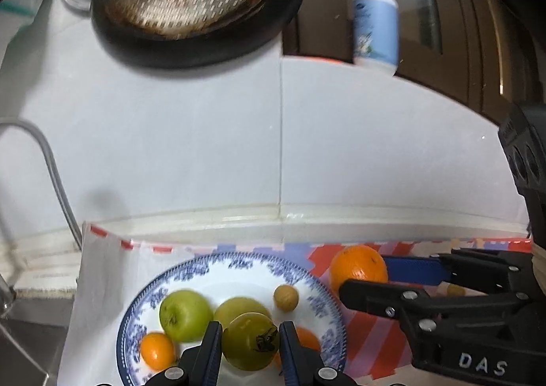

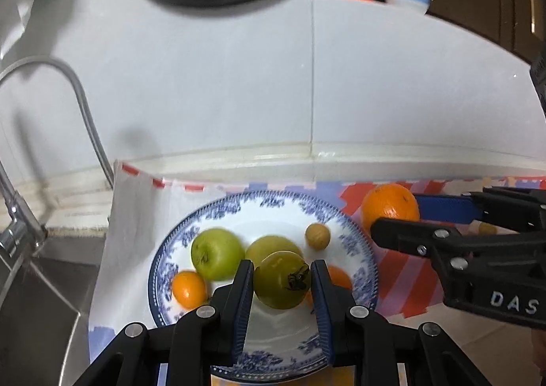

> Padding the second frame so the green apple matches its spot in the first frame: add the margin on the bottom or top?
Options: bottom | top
top
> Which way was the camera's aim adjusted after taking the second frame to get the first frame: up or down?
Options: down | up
up
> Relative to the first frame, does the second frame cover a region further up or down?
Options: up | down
down
